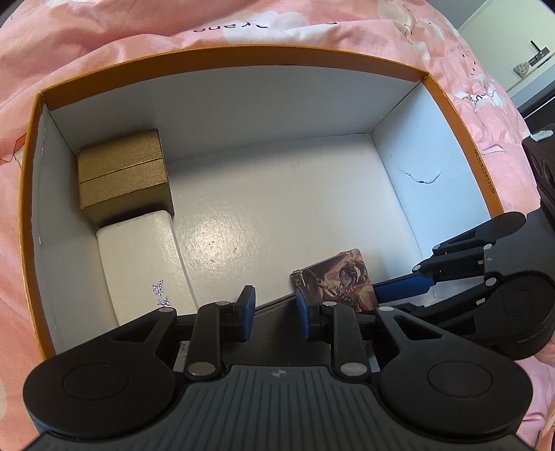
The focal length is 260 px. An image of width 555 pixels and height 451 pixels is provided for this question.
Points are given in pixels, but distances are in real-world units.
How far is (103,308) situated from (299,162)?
20.8 centimetres

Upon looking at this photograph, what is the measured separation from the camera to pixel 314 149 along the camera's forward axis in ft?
0.83

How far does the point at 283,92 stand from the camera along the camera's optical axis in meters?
0.17

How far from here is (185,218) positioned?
19.8 cm

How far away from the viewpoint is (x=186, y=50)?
0.348 ft

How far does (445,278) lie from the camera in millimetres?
165

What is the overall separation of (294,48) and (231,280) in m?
0.17

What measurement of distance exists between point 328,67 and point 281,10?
0.19m

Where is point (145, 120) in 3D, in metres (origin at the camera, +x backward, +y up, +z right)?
(-0.141, 0.073, -0.086)

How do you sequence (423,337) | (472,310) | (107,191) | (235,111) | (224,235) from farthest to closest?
(224,235), (235,111), (107,191), (472,310), (423,337)

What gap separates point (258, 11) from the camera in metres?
0.24

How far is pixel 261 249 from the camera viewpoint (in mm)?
210

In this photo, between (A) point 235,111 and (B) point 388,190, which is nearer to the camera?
(A) point 235,111

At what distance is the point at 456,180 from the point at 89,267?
0.30m

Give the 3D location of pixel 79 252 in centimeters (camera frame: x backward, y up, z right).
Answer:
(-11.8, -1.1, -11.6)

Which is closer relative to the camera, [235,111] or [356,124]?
[235,111]

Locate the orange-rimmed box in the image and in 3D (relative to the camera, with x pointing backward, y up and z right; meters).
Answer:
[221, 57], at (-0.121, 0.099, -0.032)

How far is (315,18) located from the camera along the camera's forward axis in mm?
250
